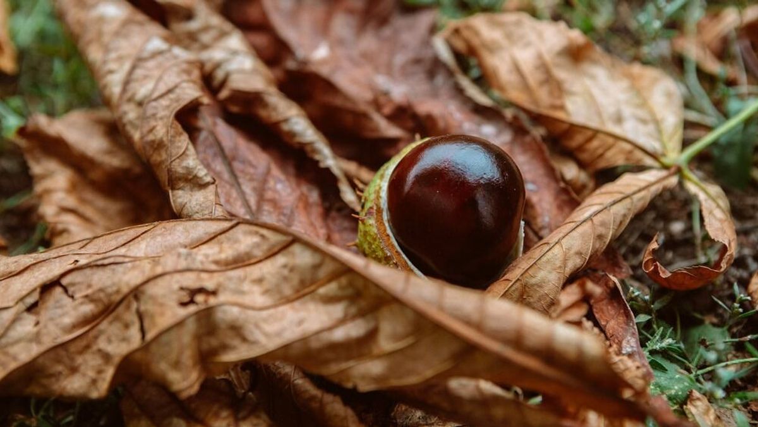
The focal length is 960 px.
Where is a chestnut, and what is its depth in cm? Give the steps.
Pixel: (446, 211)
Edge pixels: (362, 219), (523, 204)
Apparent size = √((523 - 362)² + (219 - 204)²) = 162 px
Real size ≈ 3.4 cm
Distance = focal length · real size / apparent size = 960 · 3.4 / 162 = 20.1 cm
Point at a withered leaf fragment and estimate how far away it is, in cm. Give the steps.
Pixel: (576, 87)
Edge pixels: (451, 23), (681, 147)
Apparent size = √((681 - 451)² + (147 - 23)²) = 261 px
Real size ≈ 6.9 cm
Distance = focal length · real size / apparent size = 960 · 6.9 / 261 = 25.4 cm
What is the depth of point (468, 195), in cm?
19.6
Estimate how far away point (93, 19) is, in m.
0.25
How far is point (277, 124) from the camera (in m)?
0.24
